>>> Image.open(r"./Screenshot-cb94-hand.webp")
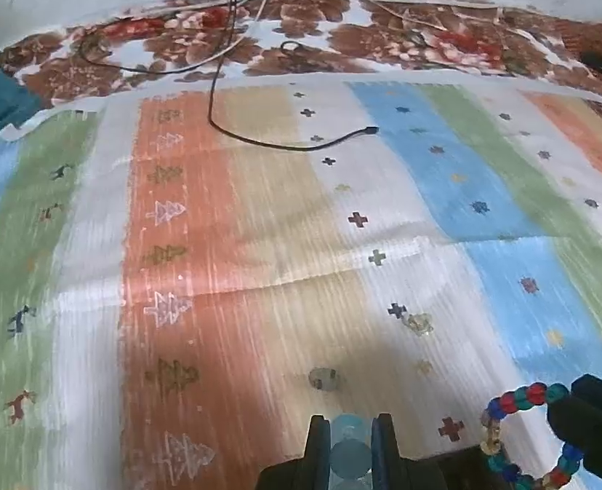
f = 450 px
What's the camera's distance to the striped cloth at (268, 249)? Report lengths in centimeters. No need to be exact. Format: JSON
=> {"estimate_cm": 41}
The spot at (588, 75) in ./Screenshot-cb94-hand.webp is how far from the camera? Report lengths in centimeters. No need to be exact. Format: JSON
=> {"estimate_cm": 84}
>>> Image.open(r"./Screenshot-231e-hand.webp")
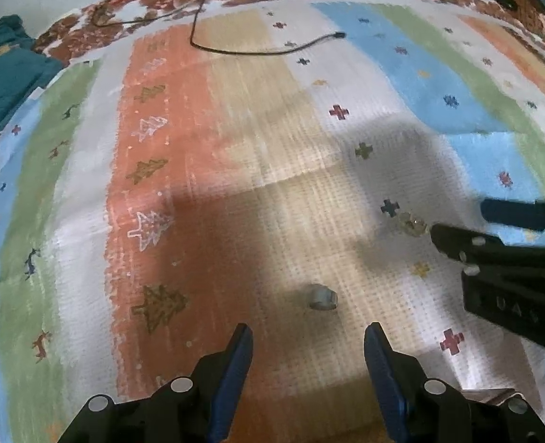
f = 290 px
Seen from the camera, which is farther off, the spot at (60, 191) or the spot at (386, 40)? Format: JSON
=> {"estimate": "spot at (386, 40)"}
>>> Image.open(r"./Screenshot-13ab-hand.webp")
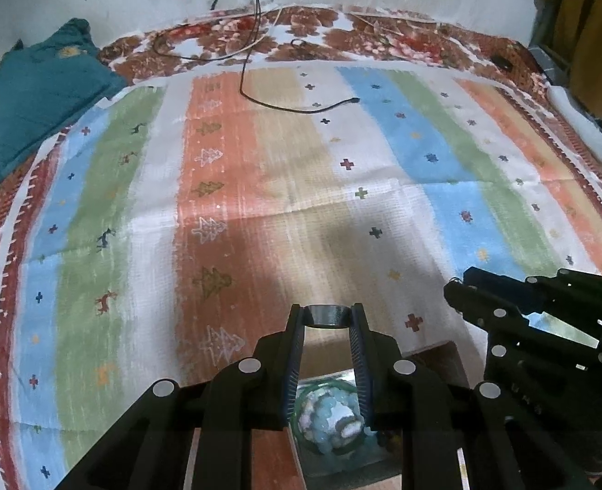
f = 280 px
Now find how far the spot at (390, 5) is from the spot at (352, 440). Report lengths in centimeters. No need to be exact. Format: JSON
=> {"estimate_cm": 113}
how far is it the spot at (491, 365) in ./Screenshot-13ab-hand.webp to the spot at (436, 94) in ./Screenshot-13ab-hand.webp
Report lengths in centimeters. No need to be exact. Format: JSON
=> {"estimate_cm": 63}
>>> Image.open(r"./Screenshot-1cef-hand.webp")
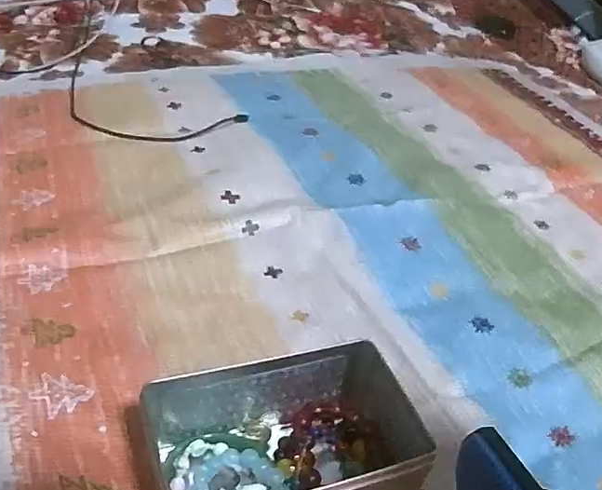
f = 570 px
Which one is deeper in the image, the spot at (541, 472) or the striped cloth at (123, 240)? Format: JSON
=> {"estimate": "striped cloth at (123, 240)"}
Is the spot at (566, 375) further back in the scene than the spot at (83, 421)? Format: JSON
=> {"estimate": true}
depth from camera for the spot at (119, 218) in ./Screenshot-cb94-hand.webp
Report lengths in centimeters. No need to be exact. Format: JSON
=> {"estimate_cm": 44}
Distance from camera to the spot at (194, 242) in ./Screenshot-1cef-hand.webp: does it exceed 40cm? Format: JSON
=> {"estimate": true}
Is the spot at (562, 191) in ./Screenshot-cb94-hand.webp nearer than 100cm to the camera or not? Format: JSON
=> {"estimate": true}
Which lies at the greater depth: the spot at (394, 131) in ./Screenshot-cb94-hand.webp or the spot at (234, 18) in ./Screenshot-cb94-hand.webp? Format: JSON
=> {"estimate": "spot at (234, 18) in ./Screenshot-cb94-hand.webp"}
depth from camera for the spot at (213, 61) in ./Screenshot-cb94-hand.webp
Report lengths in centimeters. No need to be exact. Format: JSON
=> {"estimate_cm": 73}
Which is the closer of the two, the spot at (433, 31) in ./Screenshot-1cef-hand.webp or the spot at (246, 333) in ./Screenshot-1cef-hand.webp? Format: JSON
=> {"estimate": "spot at (246, 333) in ./Screenshot-1cef-hand.webp"}
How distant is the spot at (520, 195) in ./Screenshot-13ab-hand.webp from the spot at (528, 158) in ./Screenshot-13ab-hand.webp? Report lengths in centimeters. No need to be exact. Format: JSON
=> {"estimate_cm": 16}
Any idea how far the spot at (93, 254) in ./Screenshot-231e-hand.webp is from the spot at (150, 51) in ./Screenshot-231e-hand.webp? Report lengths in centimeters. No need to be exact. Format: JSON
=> {"estimate_cm": 34}
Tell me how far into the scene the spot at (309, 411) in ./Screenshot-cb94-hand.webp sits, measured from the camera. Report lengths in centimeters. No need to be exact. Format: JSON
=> {"estimate_cm": 30}
